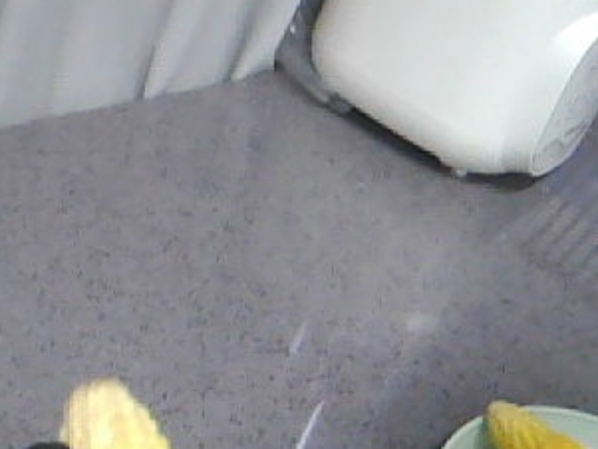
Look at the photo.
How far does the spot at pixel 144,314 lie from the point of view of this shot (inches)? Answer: approx. 19.3 in
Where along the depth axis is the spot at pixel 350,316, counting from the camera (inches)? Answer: approx. 21.5 in
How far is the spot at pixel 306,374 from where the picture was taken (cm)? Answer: approx. 49.2 cm
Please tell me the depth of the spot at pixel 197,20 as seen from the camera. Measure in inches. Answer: approx. 26.3 in
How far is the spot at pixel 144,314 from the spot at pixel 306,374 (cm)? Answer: approx. 8.7 cm
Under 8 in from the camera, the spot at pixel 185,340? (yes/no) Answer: no
